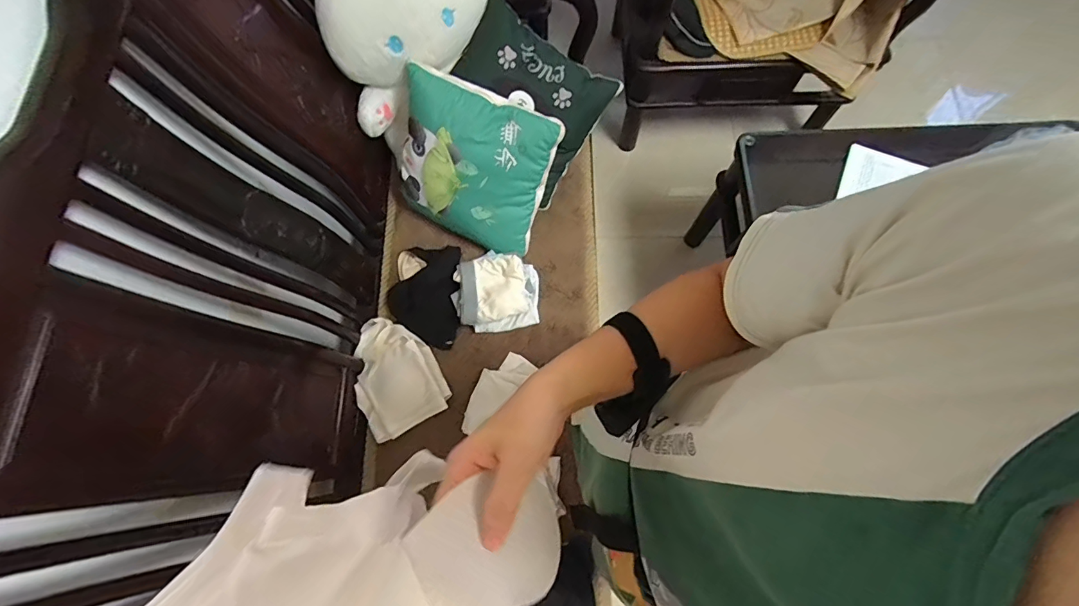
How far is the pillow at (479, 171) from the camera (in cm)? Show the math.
Opposite edges: (405, 77), (563, 137)
Actual span ~ 36.3 cm
Span in pixels = sqrt((563 - 405)**2 + (137 - 77)**2) = 169 px
Focal length ~ 460 px
Distance from the camera = focal length * actual span / span in pixels = 460 * 36.3 / 169 = 98.8 cm
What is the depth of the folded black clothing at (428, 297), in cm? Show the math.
Opposite edges: (441, 248), (440, 350)
Actual span ~ 22.9 cm
Span in pixels = sqrt((441 - 440)**2 + (350 - 248)**2) = 102 px
Distance from the camera = focal length * actual span / span in pixels = 460 * 22.9 / 102 = 103.3 cm
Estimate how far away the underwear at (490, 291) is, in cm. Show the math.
Opposite edges: (452, 294), (539, 294)
Actual span ~ 19.3 cm
Span in pixels = 539 - 452 = 87 px
Distance from the camera = focal length * actual span / span in pixels = 460 * 19.3 / 87 = 102.0 cm
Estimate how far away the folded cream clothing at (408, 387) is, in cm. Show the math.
Opposite edges: (369, 320), (420, 424)
Actual span ~ 24.5 cm
Span in pixels = sqrt((420 - 369)**2 + (424 - 320)**2) = 116 px
Distance from the camera = focal length * actual span / span in pixels = 460 * 24.5 / 116 = 97.2 cm
